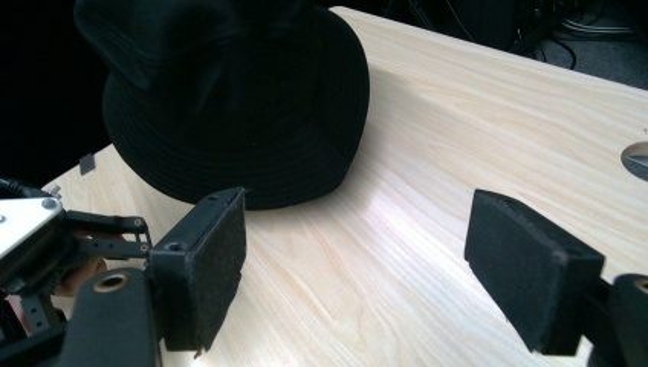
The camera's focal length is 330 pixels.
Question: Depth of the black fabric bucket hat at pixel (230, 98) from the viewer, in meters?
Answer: About 0.23 m.

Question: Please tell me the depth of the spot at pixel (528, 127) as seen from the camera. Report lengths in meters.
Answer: Roughly 0.32 m.

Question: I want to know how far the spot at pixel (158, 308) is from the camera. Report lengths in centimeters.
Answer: Roughly 7 cm from the viewpoint.

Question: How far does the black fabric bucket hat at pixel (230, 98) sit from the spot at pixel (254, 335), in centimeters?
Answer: Just about 19 cm.

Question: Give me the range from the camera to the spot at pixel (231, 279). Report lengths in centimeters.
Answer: 8 cm from the camera.

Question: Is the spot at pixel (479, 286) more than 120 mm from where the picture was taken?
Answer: yes

